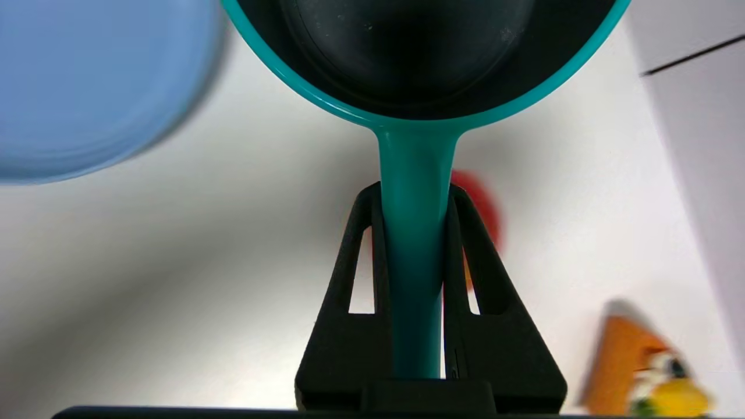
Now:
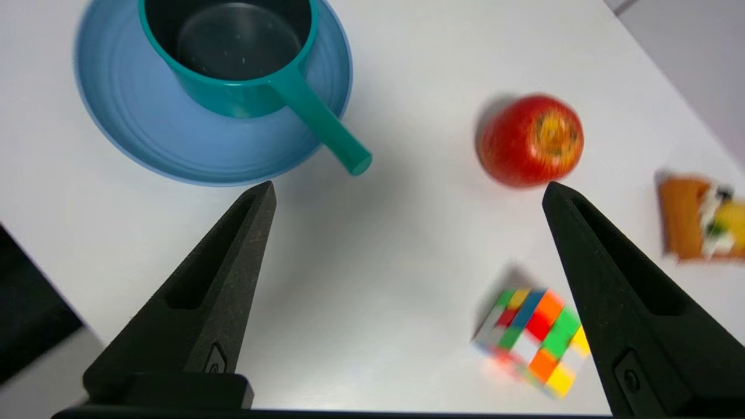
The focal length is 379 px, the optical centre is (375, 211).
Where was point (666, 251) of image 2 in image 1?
[581, 402]
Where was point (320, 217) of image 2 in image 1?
[129, 238]
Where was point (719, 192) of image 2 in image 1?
[674, 366]
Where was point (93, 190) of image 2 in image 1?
out of view
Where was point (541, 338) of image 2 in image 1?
out of view
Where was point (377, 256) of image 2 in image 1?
[191, 308]
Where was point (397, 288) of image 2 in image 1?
[203, 355]
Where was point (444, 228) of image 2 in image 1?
[298, 297]
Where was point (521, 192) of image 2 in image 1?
hidden
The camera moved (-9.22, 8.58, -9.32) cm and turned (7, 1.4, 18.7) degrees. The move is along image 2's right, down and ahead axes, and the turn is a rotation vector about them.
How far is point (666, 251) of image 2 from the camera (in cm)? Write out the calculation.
Same point in image 1: (581, 402)
Lens distortion: small
With the camera's turn undone = (581, 402) rotated by (-7, -1.4, -18.7) degrees = (641, 379)
Disparity in y = 379 - 251 = 128 px
Pixels from centre = 379 - 211 = 168 px
Depth = (focal length × move down - pixels from centre × move ahead) / disparity = (379 × 8.58 - 168 × (-9.32)) / 128 = (3251.82 - (-1565.76)) / 128 = 4817.58 / 128 = 37.6 cm
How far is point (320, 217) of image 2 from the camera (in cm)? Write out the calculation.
Same point in image 1: (129, 238)
Lens distortion: small
With the camera's turn undone = (129, 238) rotated by (-7, -1.4, -18.7) degrees = (139, 369)
Disparity in x = 139 - 320 = -181 px
Pixels from centre = 139 - 375 = -236 px
Depth = (focal length × move right - pixels from centre × move ahead) / disparity = (379 × (-9.22) - (-236) × (-9.32)) / (-181) = (-3494.38 - 2199.52) / (-181) = -5693.9 / (-181) = 31.5 cm
